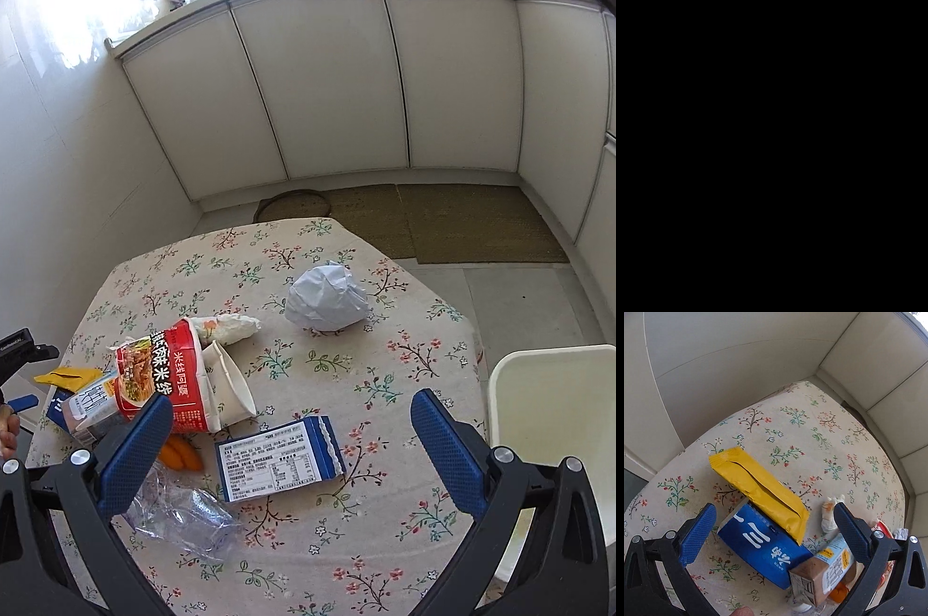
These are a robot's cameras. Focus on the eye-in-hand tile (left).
Operator: Do you know how wide the crumpled white paper at (326, 298) is (centimeters)? Leave out the unit.
Robot: 8
Operator: please estimate depth for the red noodle cup at (166, 374)
Give it in centimeters. Leave out the unit.
Robot: 23
Operator: How far apart, point to point, are the red noodle cup at (166, 374) and the blue-edged label packet at (279, 457) (centimeters)? Leave out the unit.
Robot: 12
